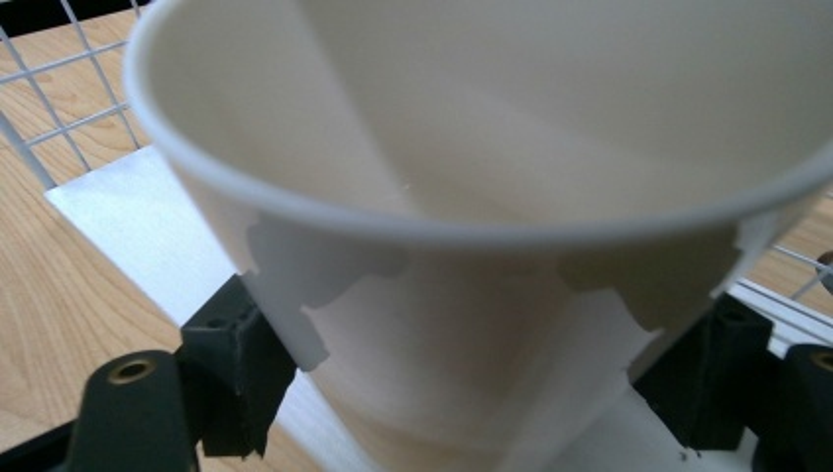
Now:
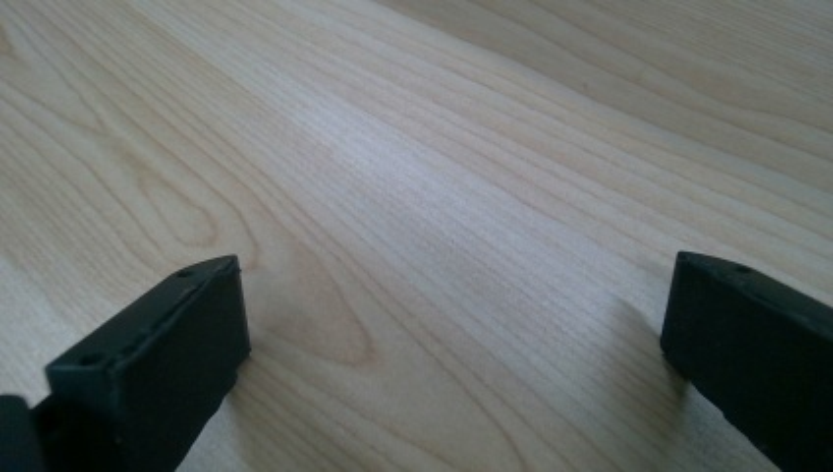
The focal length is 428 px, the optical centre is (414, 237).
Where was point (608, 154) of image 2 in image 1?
out of view
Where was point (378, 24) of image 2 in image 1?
out of view
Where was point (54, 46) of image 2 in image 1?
out of view
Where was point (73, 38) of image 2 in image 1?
out of view
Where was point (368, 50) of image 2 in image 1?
out of view
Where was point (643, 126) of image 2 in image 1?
out of view
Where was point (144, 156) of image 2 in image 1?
out of view
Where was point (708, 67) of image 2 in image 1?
out of view
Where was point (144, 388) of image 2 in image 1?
on the gripper
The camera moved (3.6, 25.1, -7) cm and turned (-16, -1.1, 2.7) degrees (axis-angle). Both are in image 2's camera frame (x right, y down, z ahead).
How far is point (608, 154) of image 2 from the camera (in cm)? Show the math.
Match in image 1: out of view, so can't triangulate
Depth ≈ 12.1 cm
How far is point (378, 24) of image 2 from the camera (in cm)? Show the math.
Match in image 1: out of view, so can't triangulate
Depth ≈ 14.5 cm
